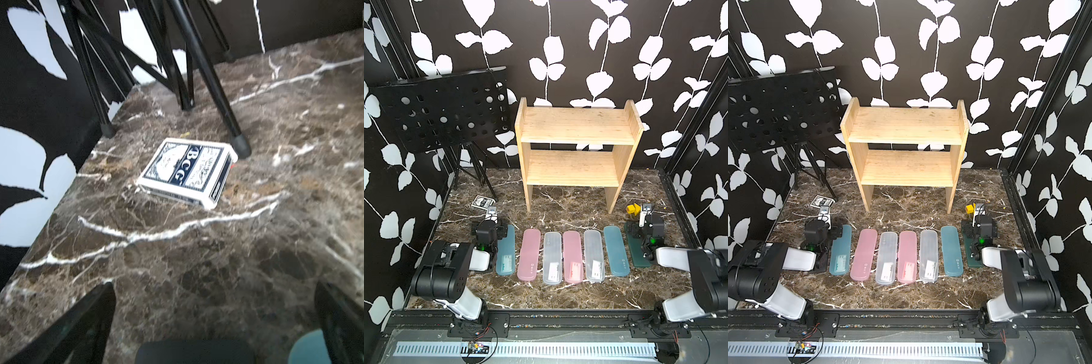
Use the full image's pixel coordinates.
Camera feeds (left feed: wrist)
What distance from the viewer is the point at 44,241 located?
0.870 feet

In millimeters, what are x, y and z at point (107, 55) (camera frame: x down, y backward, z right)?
(-238, -432, -142)

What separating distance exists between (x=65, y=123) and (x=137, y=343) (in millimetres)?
328

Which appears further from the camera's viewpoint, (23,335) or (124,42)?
(124,42)

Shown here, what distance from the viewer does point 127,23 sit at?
1.283ft

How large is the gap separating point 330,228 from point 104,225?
21.9 centimetres

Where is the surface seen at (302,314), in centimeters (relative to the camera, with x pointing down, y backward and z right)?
(7.9, -12.0, 7.7)

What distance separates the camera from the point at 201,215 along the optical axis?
0.20m

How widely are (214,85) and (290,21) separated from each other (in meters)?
0.26

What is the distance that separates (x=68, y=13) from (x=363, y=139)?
33.0cm

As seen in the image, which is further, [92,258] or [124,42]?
[124,42]

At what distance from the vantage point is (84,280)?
20.9 centimetres

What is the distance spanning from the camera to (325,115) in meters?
0.20

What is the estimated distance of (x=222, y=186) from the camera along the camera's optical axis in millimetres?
203

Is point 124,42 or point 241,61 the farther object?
point 124,42

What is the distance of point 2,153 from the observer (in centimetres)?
29.7

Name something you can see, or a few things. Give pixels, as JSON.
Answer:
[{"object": "dark grey case", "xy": [194, 351]}]

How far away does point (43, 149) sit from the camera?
0.34 m
